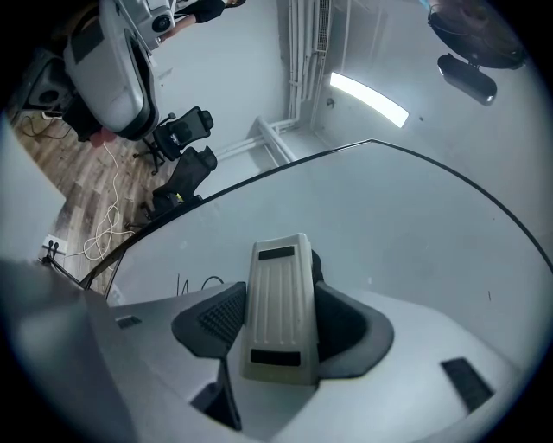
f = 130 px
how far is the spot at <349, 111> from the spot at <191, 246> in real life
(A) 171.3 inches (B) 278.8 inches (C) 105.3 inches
(C)
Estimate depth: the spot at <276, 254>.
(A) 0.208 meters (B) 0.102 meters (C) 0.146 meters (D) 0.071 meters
(B)
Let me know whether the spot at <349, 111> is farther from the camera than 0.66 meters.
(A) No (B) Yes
(B)
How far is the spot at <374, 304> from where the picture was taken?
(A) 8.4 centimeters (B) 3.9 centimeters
(A)
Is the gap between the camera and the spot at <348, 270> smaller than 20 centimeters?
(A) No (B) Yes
(B)
